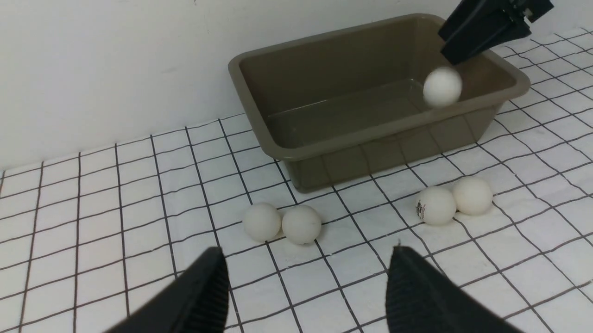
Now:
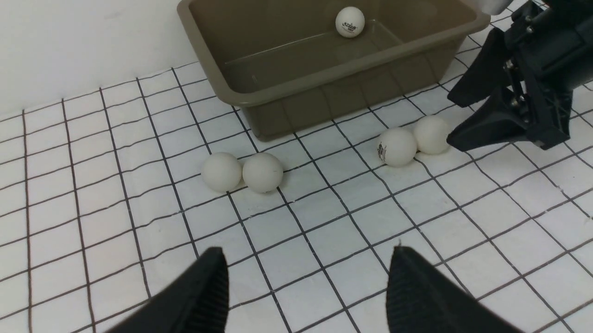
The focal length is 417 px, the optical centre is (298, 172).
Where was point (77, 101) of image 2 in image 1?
[129, 147]
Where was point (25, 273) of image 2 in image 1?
[71, 310]
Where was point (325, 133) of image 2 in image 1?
[363, 188]
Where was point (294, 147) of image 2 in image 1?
[332, 200]
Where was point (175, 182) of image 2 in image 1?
[216, 229]
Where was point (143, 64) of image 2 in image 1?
[192, 114]
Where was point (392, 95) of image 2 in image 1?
[430, 153]
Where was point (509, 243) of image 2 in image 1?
[552, 312]
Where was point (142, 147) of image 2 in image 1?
[187, 193]
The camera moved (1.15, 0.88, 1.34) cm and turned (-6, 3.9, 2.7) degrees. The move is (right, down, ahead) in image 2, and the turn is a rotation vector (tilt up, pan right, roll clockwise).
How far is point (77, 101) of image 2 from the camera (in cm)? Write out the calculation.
Match in image 1: (129, 147)
Lens distortion: small
Without the rotation = (129, 147) rotated by (6, -3.9, -2.7) degrees = (91, 110)
Shift in x = 91 - 77 = 14 px
Pixels from centre = 91 - 298 = -207 px
Depth = (focal length × move right - pixels from centre × move ahead) / shift = (417 × 1.15 - (-207) × 1.34) / 14 = (479.55 - (-277.38)) / 14 = 756.93 / 14 = 54.1 cm
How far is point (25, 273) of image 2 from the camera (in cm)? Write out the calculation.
Match in image 1: (71, 310)
Lens distortion: small
Without the rotation = (71, 310) rotated by (6, -3.9, -2.7) degrees = (46, 279)
Shift in x = 46 - 25 = 21 px
Pixels from centre = 46 - 298 = -252 px
Depth = (focal length × move right - pixels from centre × move ahead) / shift = (417 × 1.15 - (-252) × 1.34) / 21 = (479.55 - (-337.68)) / 21 = 817.23 / 21 = 38.9 cm
